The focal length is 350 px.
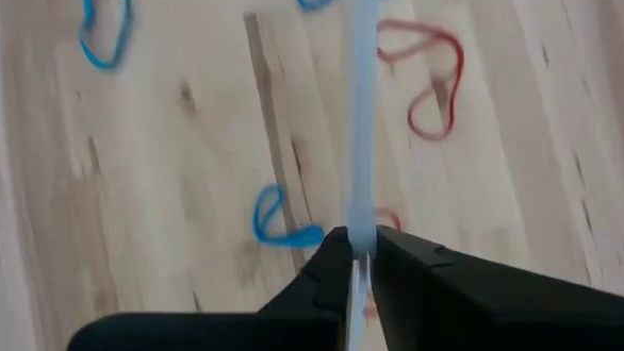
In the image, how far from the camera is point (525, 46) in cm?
27.3

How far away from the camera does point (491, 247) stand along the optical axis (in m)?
0.253

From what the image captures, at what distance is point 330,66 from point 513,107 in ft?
0.485

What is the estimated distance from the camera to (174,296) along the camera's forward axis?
0.232 m

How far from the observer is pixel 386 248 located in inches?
3.42

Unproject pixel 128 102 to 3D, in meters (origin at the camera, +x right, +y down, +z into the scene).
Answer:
(-0.129, -0.051, 0.245)

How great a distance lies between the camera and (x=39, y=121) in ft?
0.784

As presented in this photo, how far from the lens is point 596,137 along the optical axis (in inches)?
10.60

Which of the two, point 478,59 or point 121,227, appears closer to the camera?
point 121,227

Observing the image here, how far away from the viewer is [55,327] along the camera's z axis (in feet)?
0.738

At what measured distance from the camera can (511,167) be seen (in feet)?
0.856

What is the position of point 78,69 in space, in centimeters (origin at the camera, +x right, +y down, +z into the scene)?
(-16.4, -7.4, 24.5)

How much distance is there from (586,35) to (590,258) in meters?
0.183

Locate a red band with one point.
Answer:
(432,84)

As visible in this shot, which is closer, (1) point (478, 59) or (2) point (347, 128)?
(2) point (347, 128)

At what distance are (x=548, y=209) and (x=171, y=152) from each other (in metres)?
0.285

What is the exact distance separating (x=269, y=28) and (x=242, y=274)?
0.592 ft
